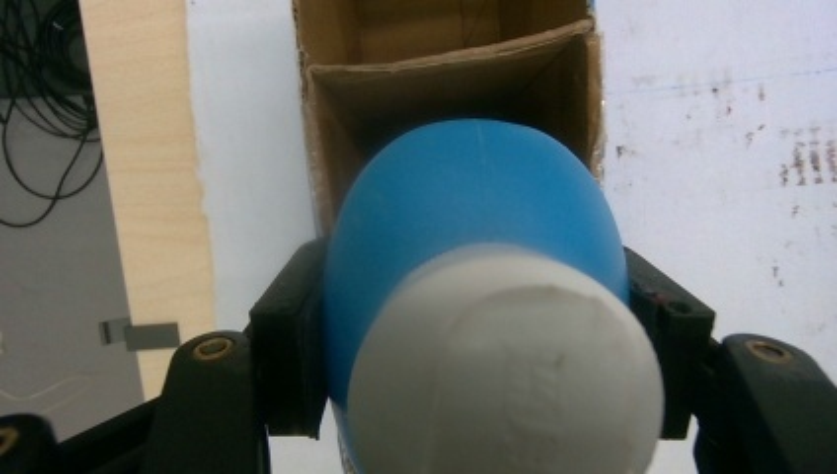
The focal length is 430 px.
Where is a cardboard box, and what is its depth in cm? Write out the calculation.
Location: (413, 74)
Opposite edges: (304, 117), (599, 91)
Size in the image = √((599 - 304)² + (117 - 91)²) = 296 px
True size ≈ 9.8 cm
Distance from the camera = focal length × true size / size in the image = 430 × 9.8 / 296 = 14.2 cm
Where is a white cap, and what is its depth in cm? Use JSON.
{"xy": [506, 384], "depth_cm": 5.1}
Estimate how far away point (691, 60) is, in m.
0.296
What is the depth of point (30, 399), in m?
1.117
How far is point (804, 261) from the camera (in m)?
0.305
